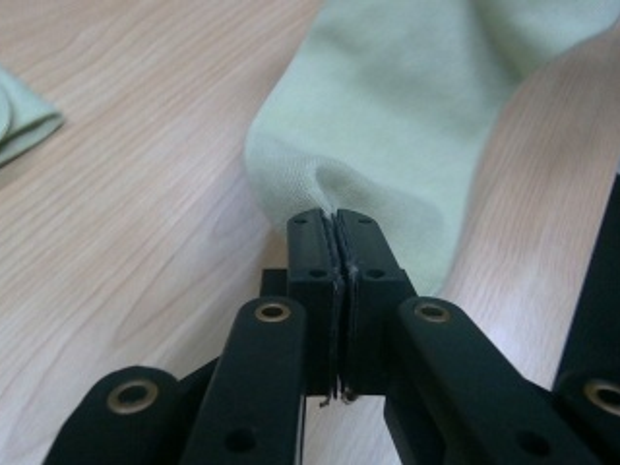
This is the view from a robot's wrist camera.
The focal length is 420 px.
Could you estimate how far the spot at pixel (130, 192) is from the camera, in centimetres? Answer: 16
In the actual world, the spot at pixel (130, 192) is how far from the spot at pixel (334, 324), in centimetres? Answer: 12
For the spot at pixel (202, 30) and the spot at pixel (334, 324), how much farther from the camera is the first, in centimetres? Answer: 14
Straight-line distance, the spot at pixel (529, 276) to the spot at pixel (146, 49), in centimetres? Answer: 21
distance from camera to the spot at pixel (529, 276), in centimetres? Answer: 17
